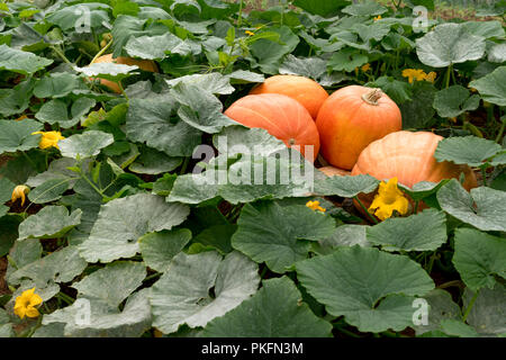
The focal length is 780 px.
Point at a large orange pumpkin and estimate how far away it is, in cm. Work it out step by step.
Position in the image: (408, 162)
Endpoints: (358, 160), (470, 168)
Apparent span = √((470 - 358)² + (168 - 160)²) = 112 px
True span ≈ 31.1 cm
Distance = focal length × true span / apparent span = 780 × 31.1 / 112 = 216.6 cm
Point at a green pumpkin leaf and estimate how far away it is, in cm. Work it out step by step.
Position in the image: (366, 286)
Endpoints: (297, 272), (425, 294)
Apparent span = √((425 - 297)² + (294 - 272)²) = 130 px
True span ≈ 27.0 cm
Distance = focal length × true span / apparent span = 780 × 27.0 / 130 = 162.0 cm
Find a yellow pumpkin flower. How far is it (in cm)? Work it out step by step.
Position in the image: (389, 200)
Endpoints: (379, 218), (396, 178)
Apparent span = √((396 - 379)² + (218 - 178)²) = 43 px
True span ≈ 11.0 cm
Distance = focal length × true span / apparent span = 780 × 11.0 / 43 = 199.5 cm
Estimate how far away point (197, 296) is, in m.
1.700
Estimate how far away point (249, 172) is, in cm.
189.6
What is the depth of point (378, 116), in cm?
236.7
